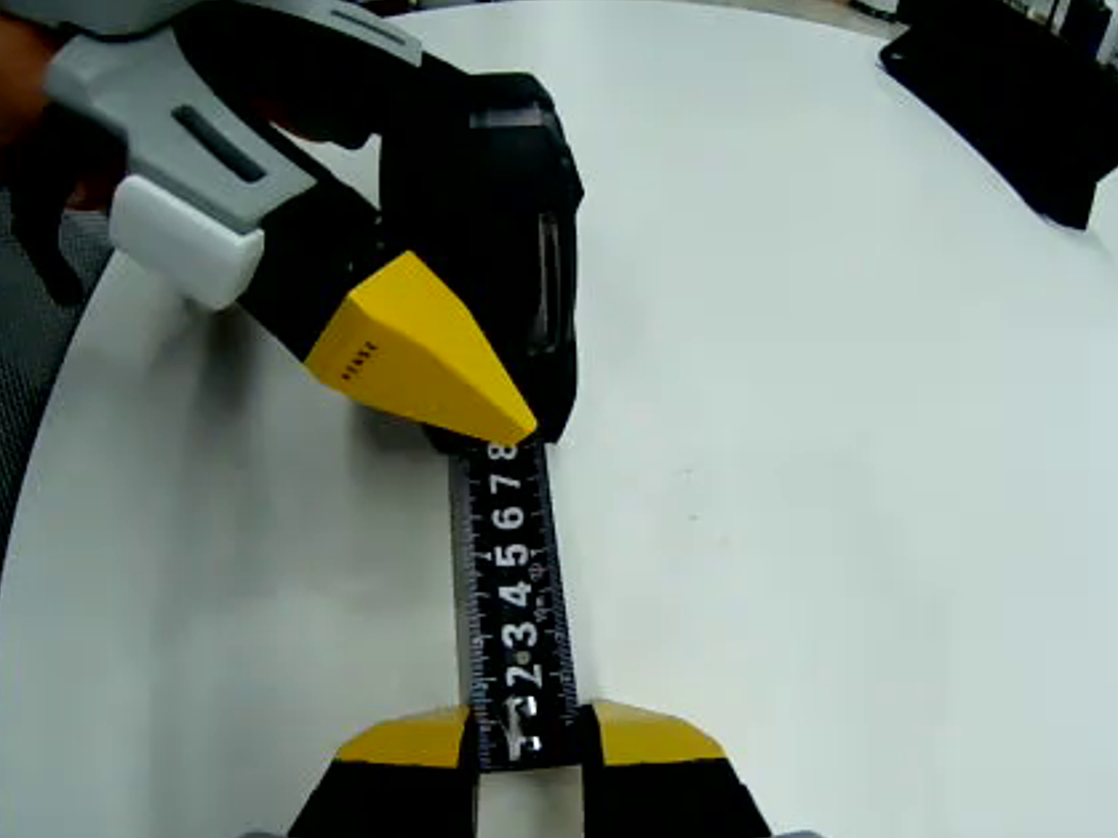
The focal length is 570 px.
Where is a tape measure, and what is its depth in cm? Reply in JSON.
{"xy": [524, 700], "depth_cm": 11.4}
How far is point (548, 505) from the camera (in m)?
0.144
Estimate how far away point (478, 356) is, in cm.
11.4
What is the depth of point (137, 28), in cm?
8.2
